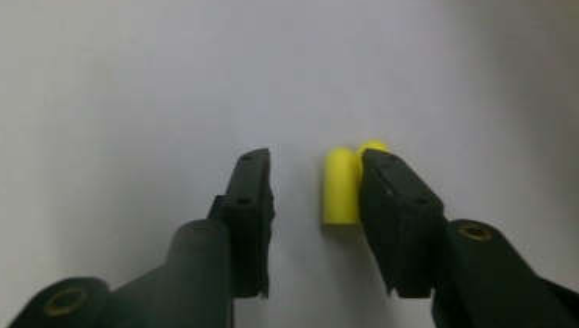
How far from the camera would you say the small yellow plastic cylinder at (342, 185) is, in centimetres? Somewhere near 9.3 centimetres.
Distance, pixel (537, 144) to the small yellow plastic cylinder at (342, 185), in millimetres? Around 81 millimetres.
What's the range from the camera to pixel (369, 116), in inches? 4.9 inches from the camera.
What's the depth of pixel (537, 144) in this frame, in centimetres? Around 12.2 centimetres.
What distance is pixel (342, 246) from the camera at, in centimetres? 11.3 centimetres or so.
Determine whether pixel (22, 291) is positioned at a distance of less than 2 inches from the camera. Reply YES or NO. NO.
